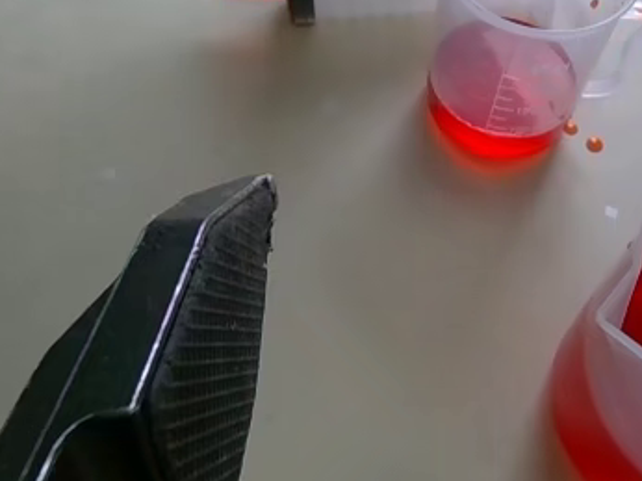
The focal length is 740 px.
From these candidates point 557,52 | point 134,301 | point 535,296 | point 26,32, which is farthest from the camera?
point 26,32

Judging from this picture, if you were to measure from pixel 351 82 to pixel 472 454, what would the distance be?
0.536ft

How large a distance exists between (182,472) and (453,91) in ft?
0.79

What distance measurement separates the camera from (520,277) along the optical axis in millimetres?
289

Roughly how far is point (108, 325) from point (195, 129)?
0.26m

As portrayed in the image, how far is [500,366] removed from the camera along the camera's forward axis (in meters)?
0.27

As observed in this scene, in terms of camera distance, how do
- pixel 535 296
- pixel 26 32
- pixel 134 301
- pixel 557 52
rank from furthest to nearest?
pixel 26 32 > pixel 535 296 > pixel 557 52 > pixel 134 301

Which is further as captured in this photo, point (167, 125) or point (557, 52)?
point (167, 125)

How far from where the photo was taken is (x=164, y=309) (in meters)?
0.07

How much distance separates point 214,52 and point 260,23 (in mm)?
27

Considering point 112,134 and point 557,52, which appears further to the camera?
point 112,134

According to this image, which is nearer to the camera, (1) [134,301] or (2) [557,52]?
(1) [134,301]

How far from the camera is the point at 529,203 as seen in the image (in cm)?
30.3

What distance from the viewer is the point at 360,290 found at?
0.942 feet

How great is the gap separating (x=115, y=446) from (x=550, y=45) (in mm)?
218

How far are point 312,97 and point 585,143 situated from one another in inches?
4.81

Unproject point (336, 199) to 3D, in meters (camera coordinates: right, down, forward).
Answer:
(0.007, -0.017, 0.304)

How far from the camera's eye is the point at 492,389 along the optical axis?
0.27 meters

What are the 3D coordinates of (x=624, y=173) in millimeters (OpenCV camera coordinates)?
(131, -28, 308)

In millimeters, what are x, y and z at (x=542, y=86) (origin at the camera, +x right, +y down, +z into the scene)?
(81, -56, 262)

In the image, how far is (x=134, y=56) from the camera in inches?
13.08

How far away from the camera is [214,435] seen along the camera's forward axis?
0.245ft

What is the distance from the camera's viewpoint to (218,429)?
76 mm
